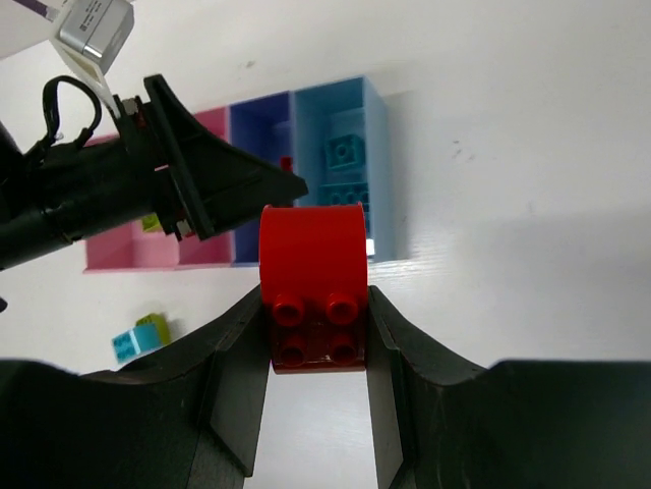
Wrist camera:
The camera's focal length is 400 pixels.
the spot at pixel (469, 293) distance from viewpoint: 14.9 inches
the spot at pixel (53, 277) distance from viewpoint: 24.4 inches
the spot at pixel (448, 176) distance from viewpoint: 15.3 inches
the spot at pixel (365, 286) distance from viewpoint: 4.6 inches
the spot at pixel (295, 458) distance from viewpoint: 17.6 inches
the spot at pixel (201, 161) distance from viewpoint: 9.8 inches
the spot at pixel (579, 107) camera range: 13.7 inches
